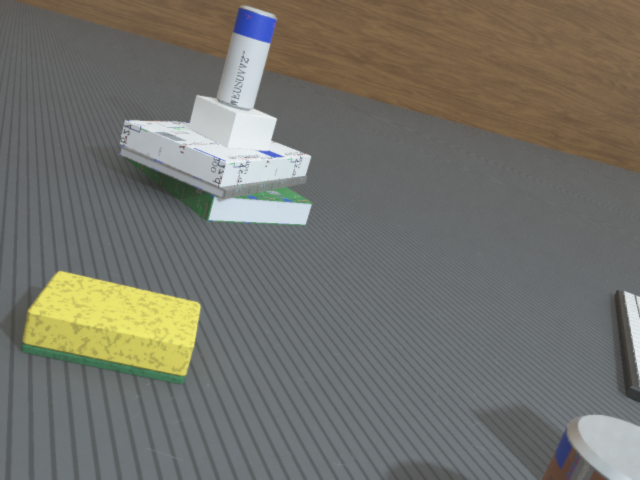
Q: How much distance separates the camera from the can at (246,58)? I need it in mm.
A: 883 millimeters.
Q: Range to the box at (211,154)? I need it in mm.
A: 820 millimeters.
Q: How far does the sponge at (112,327) lie from the point of view of this shot? I need it in mm.
A: 446 millimeters.
Q: What distance is the surface at (263,95) from the camera at? I need it in mm.
A: 2351 millimeters.
Q: Can you estimate how far the surface at (263,95) is from the can at (246,58)? I need it in mm.
A: 1498 millimeters.
Q: Find the distance between the surface at (107,341) and the camera. I need it in mm.
A: 447 millimeters.
Q: What depth does the camera see the surface at (85,289) at? I need it in mm.
A: 485 millimeters.
